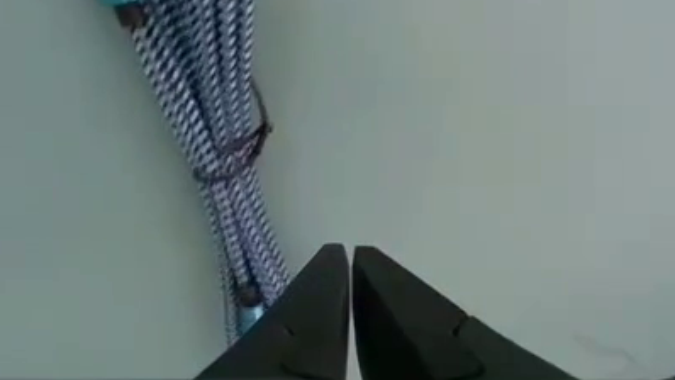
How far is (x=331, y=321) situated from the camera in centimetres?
7.3

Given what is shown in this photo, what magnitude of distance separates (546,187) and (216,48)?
4.64 inches

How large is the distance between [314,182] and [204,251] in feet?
0.126

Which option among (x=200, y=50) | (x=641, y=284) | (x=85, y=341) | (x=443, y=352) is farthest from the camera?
(x=641, y=284)

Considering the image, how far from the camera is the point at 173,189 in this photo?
148 mm

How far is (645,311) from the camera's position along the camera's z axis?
229mm

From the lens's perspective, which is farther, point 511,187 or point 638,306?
point 638,306

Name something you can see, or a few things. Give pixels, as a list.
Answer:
- dark blue cable (206, 82)

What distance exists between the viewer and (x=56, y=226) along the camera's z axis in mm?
144

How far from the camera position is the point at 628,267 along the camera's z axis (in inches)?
8.39

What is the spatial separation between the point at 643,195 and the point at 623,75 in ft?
0.163

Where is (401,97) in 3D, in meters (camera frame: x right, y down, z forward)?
(0.017, -0.026, 0.152)

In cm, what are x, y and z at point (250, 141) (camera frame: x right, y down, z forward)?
(-2.2, -1.2, 13.5)

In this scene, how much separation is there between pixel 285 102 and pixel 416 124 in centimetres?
3.9

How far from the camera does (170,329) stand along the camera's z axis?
0.171 meters

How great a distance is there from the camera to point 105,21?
0.401 ft

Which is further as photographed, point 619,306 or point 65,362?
point 619,306

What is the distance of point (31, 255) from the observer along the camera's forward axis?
0.479ft
